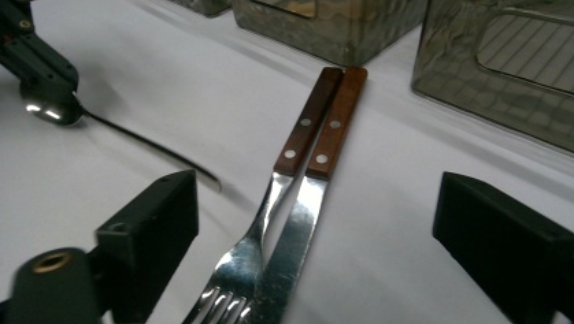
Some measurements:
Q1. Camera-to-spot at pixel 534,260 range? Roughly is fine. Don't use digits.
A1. sixty-three millimetres

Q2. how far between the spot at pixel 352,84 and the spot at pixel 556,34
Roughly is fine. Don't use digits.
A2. one hundred millimetres

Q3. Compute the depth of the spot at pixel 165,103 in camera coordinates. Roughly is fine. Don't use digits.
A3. two hundred twenty-eight millimetres

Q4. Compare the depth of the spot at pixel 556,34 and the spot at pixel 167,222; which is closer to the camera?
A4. the spot at pixel 167,222

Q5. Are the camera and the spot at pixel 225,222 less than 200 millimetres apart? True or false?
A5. true

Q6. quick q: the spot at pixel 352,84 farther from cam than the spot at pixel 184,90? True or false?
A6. false

